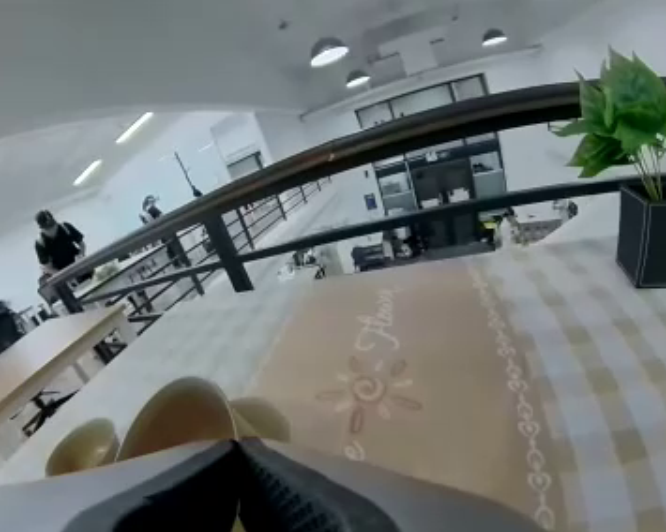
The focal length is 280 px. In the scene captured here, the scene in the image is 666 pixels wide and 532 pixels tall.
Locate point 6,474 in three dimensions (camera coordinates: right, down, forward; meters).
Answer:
(-0.520, 0.357, 0.187)

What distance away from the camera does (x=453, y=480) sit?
19.6 centimetres

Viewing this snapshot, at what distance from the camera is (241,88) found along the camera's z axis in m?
3.79

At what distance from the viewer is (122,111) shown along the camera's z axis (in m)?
2.08

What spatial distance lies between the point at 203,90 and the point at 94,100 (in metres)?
1.59

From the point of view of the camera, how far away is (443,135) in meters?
0.62

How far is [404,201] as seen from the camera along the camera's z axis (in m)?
7.18

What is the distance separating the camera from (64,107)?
4.834ft

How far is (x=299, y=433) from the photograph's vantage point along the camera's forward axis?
0.27m

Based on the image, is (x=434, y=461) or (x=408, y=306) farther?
(x=408, y=306)

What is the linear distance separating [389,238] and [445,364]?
665.6 centimetres

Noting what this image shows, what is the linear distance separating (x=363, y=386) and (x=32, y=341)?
1.74 metres

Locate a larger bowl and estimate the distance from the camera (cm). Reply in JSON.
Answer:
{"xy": [171, 422], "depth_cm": 13.1}

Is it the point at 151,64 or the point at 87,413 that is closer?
the point at 87,413

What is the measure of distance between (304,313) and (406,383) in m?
0.24

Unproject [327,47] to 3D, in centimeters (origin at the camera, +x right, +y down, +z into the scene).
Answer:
(9.2, -268.7, 317.1)

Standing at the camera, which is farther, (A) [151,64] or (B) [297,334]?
(A) [151,64]

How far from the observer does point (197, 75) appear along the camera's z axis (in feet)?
9.33

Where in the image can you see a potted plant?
(636, 156)
